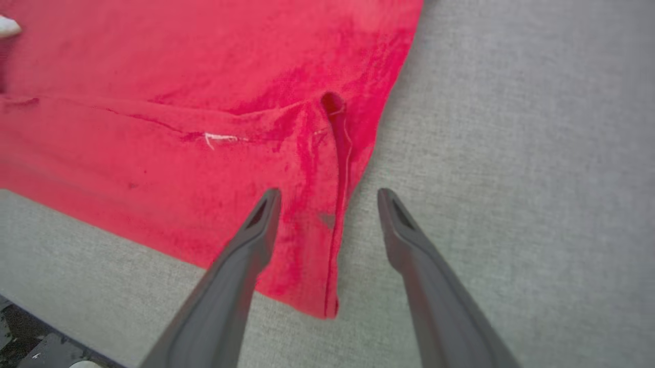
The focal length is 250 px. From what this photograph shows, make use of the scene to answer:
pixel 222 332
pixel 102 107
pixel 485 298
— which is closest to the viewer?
pixel 222 332

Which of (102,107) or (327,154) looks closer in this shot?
(327,154)

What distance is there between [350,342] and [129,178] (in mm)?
158

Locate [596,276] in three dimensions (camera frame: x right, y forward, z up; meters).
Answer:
(0.134, 0.115, -0.048)

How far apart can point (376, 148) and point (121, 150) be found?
157 millimetres

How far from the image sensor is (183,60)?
0.162m

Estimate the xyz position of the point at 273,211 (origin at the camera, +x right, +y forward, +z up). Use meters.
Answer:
(-0.020, 0.094, -0.012)

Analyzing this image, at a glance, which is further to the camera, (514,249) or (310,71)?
(310,71)

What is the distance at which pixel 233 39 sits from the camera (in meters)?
0.162

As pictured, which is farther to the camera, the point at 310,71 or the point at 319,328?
the point at 310,71

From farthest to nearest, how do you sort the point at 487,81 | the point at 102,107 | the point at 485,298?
the point at 102,107 > the point at 487,81 > the point at 485,298

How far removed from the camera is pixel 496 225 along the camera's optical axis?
125 mm

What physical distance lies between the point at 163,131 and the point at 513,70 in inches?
8.35

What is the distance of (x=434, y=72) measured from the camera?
14.5cm

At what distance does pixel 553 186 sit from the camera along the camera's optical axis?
126mm

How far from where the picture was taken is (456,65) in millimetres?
145

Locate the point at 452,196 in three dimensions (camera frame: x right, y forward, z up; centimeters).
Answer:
(6.6, 12.9, -0.8)

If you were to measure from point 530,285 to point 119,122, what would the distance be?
0.827ft

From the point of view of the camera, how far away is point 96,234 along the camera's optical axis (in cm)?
15.0

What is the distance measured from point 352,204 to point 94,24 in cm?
23.2

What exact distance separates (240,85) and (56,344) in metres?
0.203

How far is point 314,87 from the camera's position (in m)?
0.147

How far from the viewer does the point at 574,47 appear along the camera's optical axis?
0.144 metres
